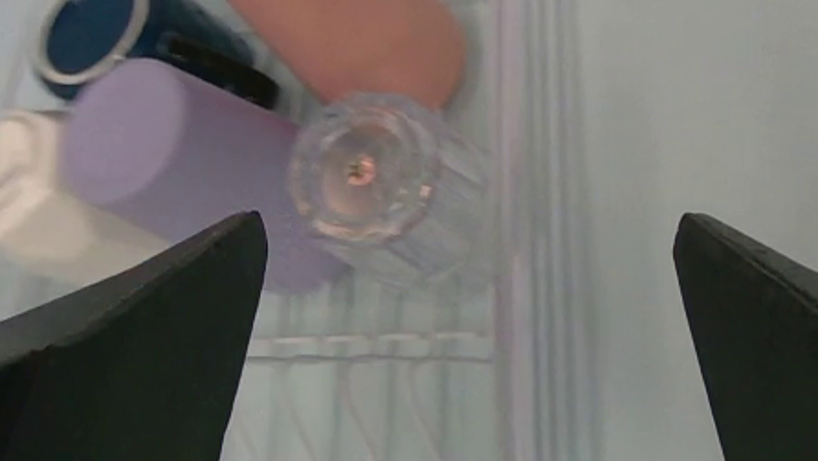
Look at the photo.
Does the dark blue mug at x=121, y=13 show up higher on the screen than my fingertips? yes
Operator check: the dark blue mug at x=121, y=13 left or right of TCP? left
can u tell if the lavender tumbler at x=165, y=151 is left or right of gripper left
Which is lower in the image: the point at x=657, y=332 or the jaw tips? the point at x=657, y=332
